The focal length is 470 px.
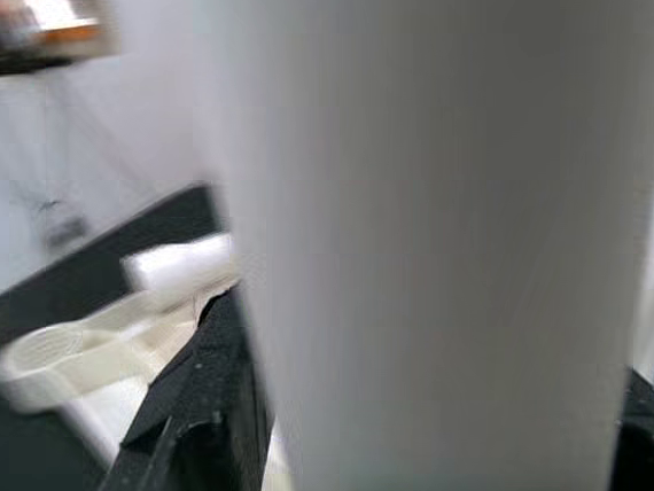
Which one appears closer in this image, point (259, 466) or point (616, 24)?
point (616, 24)

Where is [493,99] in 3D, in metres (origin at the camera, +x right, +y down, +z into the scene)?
(0.015, -0.013, 0.041)

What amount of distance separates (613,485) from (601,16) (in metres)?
0.059

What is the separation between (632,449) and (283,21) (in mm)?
67

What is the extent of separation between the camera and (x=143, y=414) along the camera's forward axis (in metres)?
0.066

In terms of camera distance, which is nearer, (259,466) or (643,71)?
(643,71)

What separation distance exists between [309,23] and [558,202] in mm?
29

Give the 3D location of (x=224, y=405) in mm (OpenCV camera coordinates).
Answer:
(-14, 22, 64)

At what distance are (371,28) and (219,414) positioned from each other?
2.00 inches

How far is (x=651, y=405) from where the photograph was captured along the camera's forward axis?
6.3 cm

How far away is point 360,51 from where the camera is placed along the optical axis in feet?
0.136

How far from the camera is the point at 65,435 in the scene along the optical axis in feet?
1.057

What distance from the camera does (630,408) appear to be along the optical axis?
6.2 cm

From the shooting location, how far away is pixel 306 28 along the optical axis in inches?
1.64

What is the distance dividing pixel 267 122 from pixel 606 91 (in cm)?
3.2

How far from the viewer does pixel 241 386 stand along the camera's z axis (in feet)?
0.219

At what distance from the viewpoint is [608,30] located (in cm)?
3.8

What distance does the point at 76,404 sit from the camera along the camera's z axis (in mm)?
346

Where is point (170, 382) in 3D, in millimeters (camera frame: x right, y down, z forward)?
(-23, 20, 69)
